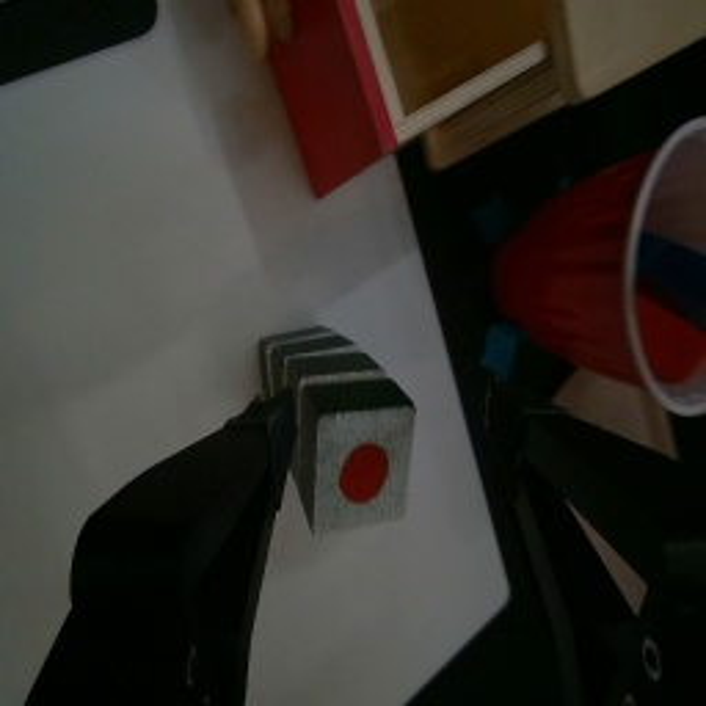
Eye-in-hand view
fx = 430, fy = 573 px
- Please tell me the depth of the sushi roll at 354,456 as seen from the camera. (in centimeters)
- 15.4 cm.
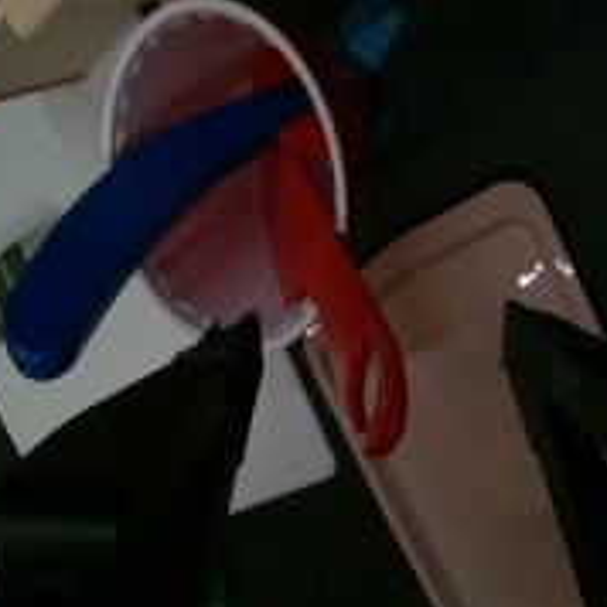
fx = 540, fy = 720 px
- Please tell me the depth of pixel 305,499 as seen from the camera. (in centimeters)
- 36.9 cm.
